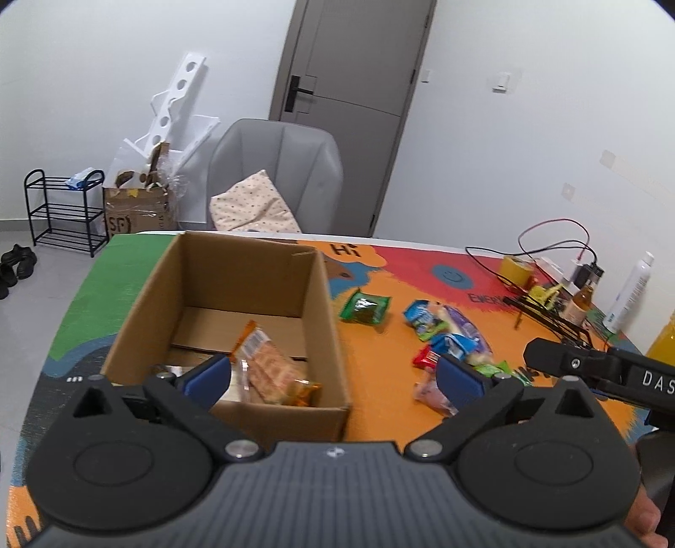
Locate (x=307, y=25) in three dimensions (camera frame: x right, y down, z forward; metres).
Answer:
(-0.161, -1.519, 1.390)

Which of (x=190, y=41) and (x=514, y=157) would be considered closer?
(x=514, y=157)

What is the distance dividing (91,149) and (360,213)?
194.1 centimetres

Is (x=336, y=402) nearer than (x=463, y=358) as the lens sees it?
Yes

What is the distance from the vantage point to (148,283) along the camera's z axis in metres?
0.23

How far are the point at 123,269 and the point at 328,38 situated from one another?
1.83 m

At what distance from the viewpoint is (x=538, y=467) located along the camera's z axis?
0.04 m

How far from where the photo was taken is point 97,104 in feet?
4.18

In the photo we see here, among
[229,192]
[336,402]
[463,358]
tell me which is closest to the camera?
[336,402]

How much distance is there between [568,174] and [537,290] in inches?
23.54

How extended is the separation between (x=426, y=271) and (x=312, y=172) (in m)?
0.65

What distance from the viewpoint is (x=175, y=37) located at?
1.22 metres

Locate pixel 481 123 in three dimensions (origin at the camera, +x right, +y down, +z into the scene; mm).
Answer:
(687, -744, 1225)

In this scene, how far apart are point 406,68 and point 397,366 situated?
2036mm

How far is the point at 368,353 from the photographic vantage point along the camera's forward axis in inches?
14.43

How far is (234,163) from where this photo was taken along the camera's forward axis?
99.0cm

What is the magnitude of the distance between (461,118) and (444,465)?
168.3 cm

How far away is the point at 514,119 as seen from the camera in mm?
1026

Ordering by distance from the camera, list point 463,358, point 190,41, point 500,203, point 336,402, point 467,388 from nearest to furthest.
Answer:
point 467,388, point 336,402, point 463,358, point 500,203, point 190,41

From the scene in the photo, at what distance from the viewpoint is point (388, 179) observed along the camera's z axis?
2.10 m

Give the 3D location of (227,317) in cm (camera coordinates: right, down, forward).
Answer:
(-12.5, 4.1, 35.1)

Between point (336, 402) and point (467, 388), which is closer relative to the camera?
point (467, 388)

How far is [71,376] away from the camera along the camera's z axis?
223 mm
